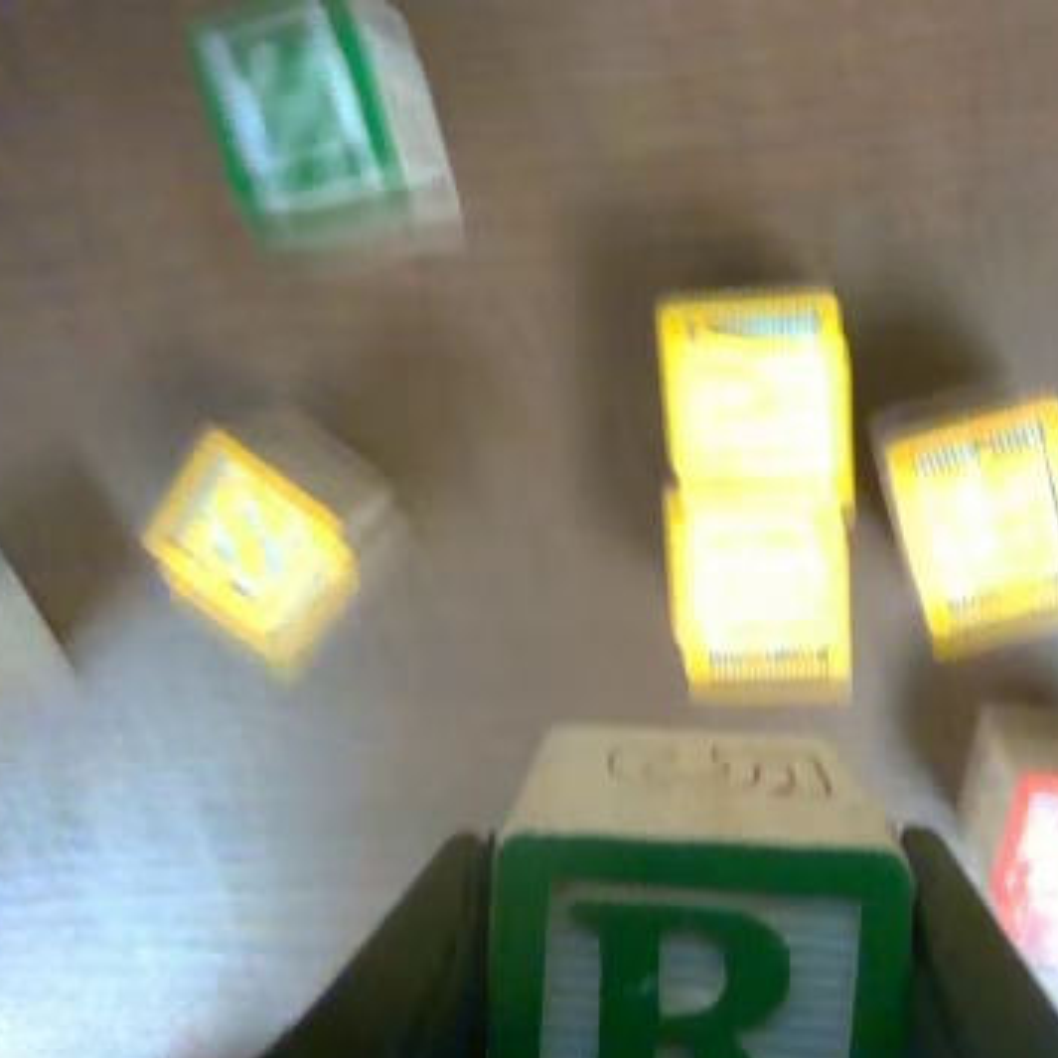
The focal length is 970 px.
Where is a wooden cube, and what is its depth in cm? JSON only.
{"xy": [272, 526], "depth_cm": 18.5}
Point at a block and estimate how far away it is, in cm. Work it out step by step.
Pixel: (701, 877)
Edges: (493, 900), (910, 900)
Apparent size = 910 - 493 = 417 px
Physical size ≈ 3.1 cm
Depth = focal length × physical size / apparent size = 970 × 3.1 / 417 = 7.2 cm
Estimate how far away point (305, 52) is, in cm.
16.1
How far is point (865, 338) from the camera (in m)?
0.193
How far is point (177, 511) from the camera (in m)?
0.192
